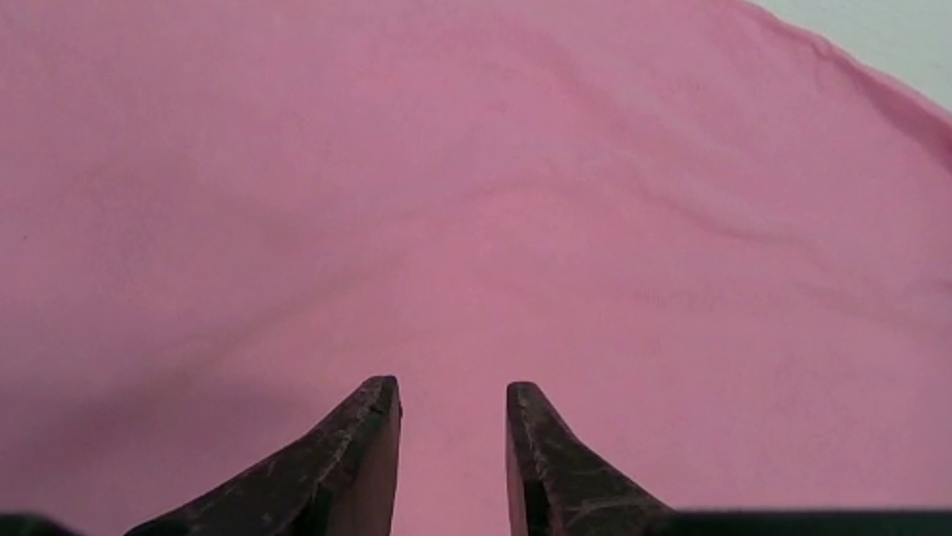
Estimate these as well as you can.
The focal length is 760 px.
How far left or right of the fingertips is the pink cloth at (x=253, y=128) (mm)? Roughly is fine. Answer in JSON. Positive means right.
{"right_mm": -65}
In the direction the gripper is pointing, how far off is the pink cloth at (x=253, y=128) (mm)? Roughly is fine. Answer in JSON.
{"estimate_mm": 110}
